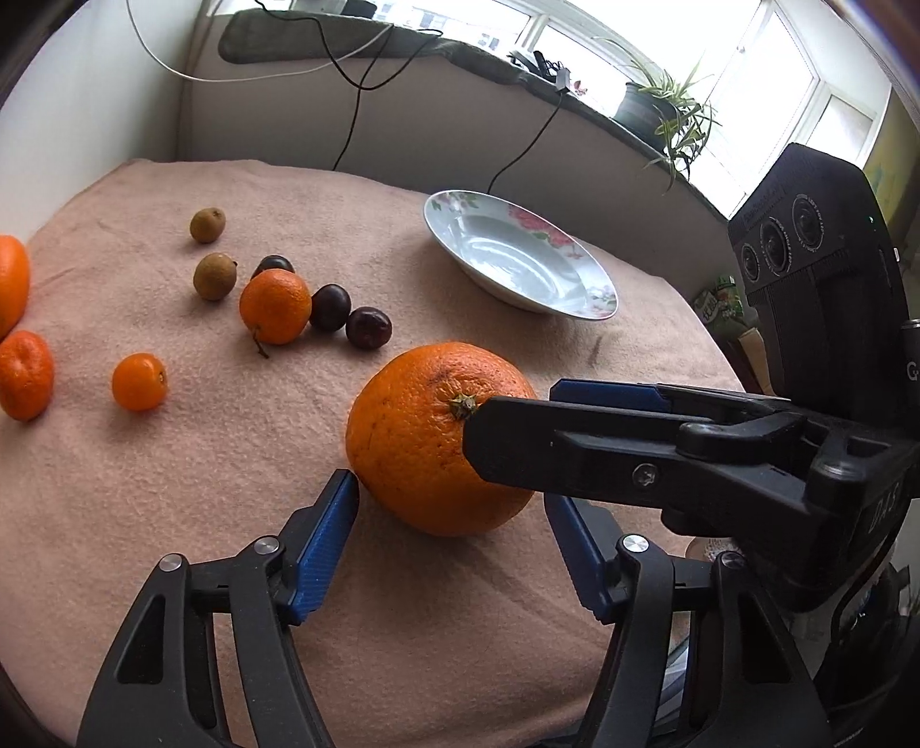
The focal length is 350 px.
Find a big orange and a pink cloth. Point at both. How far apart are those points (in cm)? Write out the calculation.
Big orange: pixel (403, 432), depth ≈ 10.2 cm
Pink cloth: pixel (432, 642), depth ≈ 10.1 cm
Gap across the image ≈ 7.8 cm
Depth gap = 10.2 - 10.1 = 0.1 cm
Distance = sqrt(gap across the image^2 + depth gap^2) = sqrt(7.8^2 + 0.1^2) = 7.8 cm
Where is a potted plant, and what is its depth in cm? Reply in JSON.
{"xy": [669, 115], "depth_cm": 37.8}
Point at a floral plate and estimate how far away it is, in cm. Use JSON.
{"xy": [528, 263], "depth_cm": 30.8}
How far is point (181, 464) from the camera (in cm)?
10.4
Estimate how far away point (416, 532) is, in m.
0.13
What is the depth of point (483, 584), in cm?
12.2
